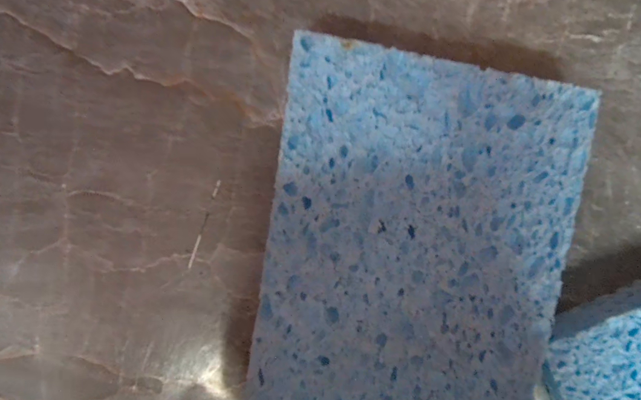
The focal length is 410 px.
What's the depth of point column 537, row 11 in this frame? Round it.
4 inches.

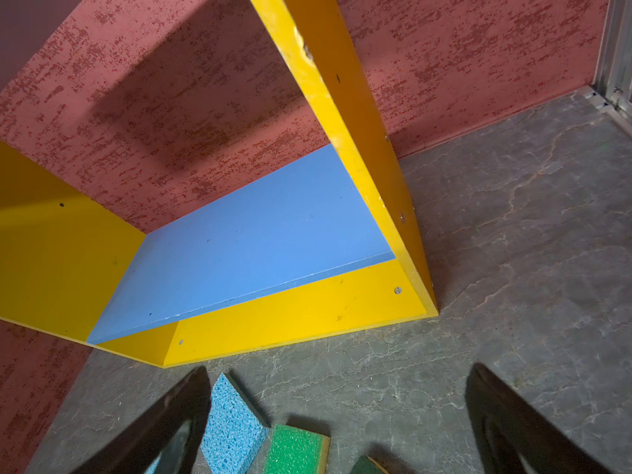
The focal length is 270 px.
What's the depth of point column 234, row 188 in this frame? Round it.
25 inches.

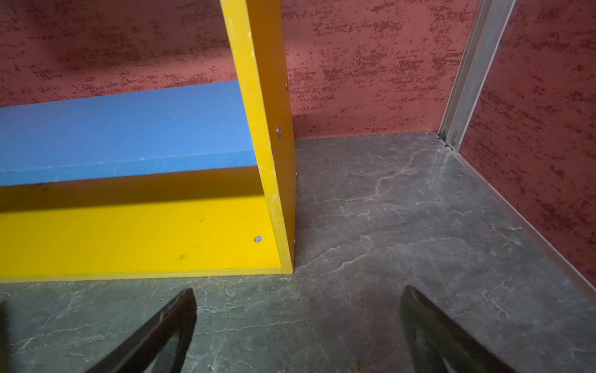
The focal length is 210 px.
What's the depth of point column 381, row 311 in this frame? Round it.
7 inches.

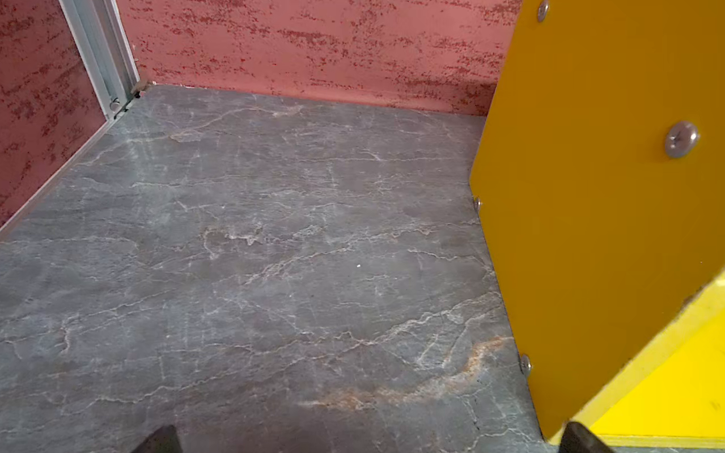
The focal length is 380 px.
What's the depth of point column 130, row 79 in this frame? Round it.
17 inches.

